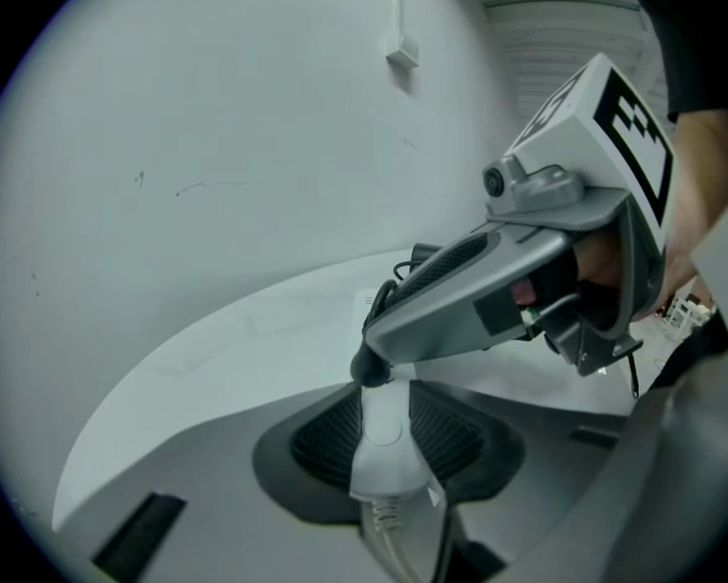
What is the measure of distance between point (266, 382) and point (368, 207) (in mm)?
420

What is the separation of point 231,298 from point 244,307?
0.07 meters

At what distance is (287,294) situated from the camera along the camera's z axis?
295 millimetres

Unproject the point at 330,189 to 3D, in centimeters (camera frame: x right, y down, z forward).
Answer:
(-7.1, -21.1, 35.7)

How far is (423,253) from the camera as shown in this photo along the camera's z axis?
0.954 ft

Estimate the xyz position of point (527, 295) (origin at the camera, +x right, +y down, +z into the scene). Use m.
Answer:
(0.068, 0.002, 0.061)

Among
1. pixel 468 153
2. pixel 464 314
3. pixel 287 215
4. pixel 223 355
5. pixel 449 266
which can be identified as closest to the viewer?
pixel 464 314

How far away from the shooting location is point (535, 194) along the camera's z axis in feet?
0.20

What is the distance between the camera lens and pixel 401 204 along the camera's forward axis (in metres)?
0.51

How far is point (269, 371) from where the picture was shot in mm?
162

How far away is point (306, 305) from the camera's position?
0.869 feet

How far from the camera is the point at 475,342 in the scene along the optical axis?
0.07 metres

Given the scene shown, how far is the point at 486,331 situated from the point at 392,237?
0.49 meters

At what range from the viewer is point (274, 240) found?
32.3cm

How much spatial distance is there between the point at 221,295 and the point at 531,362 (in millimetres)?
451

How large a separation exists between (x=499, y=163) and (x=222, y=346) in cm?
29.4

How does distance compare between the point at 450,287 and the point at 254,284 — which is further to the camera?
the point at 254,284

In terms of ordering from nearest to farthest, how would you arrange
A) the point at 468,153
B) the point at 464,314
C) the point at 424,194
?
the point at 464,314 → the point at 424,194 → the point at 468,153

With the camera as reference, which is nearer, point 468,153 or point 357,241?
point 357,241

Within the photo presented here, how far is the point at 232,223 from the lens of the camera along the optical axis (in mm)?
264

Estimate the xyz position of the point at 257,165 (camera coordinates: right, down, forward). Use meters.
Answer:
(-0.178, -0.206, 0.254)

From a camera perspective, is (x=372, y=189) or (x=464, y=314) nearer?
(x=464, y=314)

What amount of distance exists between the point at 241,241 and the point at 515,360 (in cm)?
41.6
